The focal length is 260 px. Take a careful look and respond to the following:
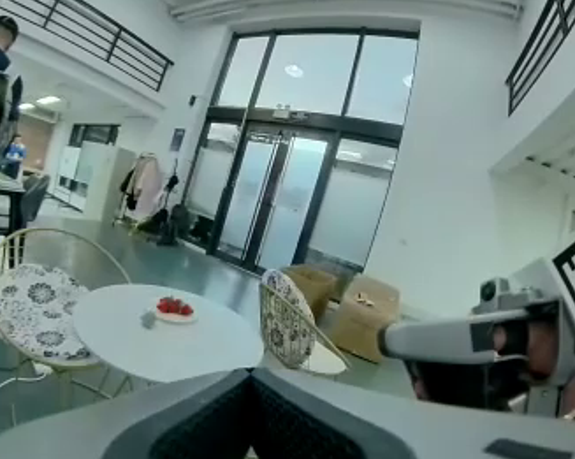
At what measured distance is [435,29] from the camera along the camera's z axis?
329.0cm

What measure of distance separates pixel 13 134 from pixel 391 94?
440.6 centimetres

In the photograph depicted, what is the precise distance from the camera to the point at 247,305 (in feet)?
9.761

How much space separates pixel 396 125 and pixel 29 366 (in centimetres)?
454.1

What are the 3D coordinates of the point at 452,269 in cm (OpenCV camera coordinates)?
(207.8, 48.4, 312.1)

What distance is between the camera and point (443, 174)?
324.2cm

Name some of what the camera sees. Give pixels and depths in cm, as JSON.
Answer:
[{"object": "distant table", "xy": [162, 335], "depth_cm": 54.3}]

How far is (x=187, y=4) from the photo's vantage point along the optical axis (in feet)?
14.397

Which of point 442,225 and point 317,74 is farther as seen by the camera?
point 317,74

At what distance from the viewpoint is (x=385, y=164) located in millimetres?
3782

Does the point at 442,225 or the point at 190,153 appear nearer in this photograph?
the point at 442,225

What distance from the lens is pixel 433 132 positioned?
3.310 metres

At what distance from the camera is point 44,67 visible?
107.23 inches

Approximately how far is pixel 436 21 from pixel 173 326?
5.032 m

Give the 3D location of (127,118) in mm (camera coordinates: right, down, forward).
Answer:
(-3540, -2579, 5117)

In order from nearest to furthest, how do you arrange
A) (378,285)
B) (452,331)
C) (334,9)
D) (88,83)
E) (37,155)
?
(452,331)
(378,285)
(88,83)
(334,9)
(37,155)

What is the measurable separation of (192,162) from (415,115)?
3.779 meters

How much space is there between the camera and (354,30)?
13.119 feet
